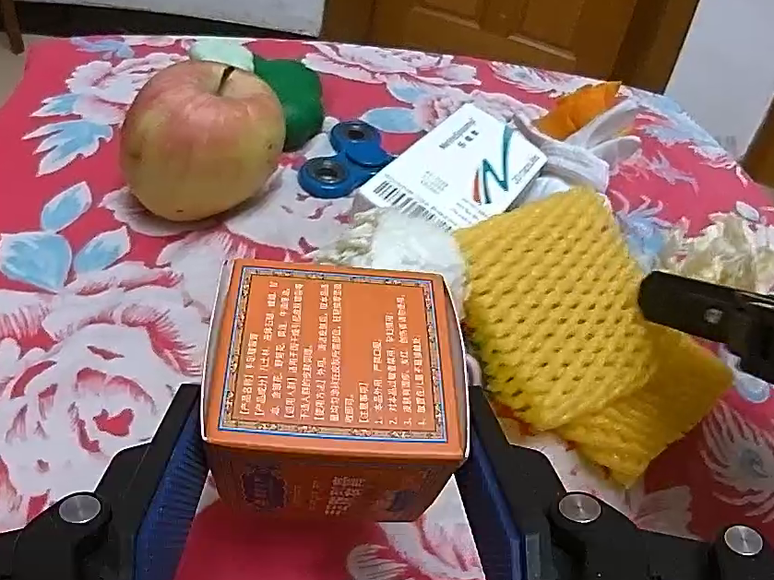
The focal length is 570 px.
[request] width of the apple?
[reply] 7.0cm
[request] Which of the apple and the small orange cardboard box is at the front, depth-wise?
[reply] The small orange cardboard box
